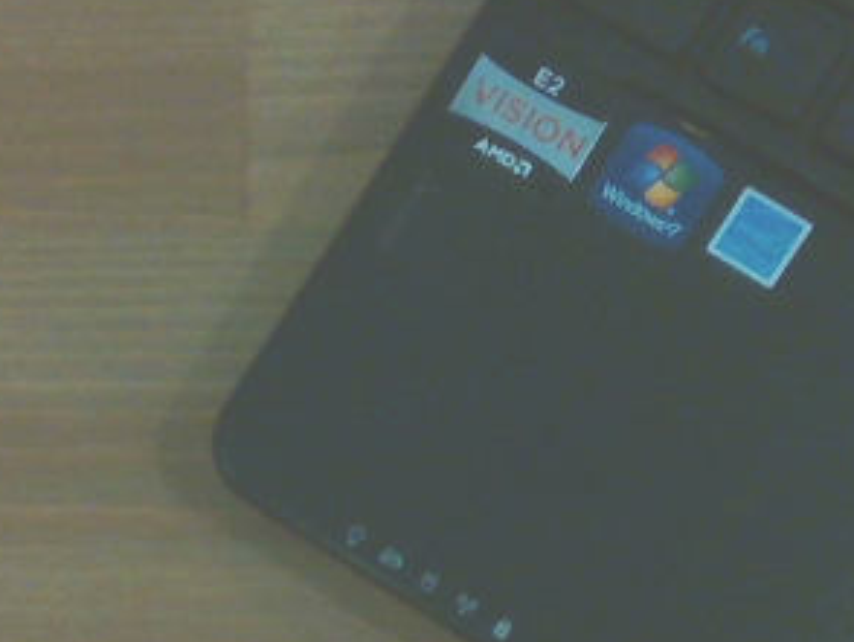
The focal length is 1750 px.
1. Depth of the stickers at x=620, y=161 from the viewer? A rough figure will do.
Around 0.24 m
